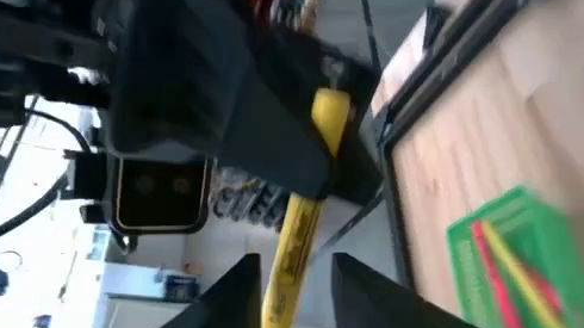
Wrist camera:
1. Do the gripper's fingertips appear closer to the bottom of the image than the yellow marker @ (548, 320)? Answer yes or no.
No
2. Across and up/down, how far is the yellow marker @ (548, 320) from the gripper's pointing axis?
26.4 centimetres right, then 17.3 centimetres down
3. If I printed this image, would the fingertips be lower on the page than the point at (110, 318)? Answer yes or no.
No
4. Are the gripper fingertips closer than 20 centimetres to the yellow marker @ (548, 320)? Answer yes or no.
No
